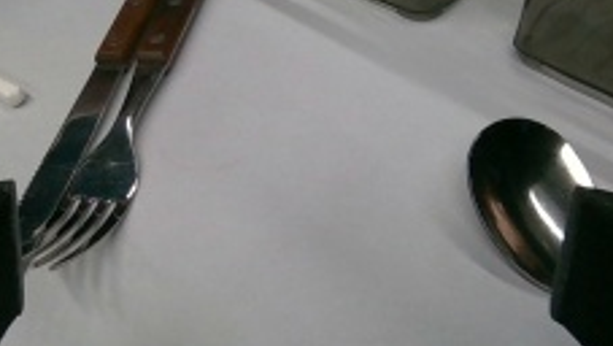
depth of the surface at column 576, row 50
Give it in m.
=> Maybe 0.205 m.
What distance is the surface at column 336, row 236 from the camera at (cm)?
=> 17.5 cm, roughly.
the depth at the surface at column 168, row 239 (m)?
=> 0.177 m, roughly.
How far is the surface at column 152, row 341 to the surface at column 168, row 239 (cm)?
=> About 3.3 cm.
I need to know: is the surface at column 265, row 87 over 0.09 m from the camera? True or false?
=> true
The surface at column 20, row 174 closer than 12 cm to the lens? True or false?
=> false
